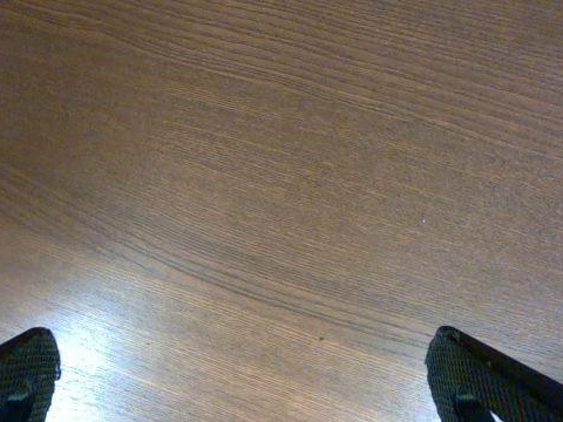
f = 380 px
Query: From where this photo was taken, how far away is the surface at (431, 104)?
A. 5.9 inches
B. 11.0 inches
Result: B.
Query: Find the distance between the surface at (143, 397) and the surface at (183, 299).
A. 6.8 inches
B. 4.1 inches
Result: B.
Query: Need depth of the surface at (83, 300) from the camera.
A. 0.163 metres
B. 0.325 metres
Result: B.
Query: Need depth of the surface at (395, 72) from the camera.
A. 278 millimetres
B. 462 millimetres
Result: A.
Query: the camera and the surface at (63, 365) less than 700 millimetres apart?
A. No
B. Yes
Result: B.
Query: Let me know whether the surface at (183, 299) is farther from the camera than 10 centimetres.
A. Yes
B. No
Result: A.
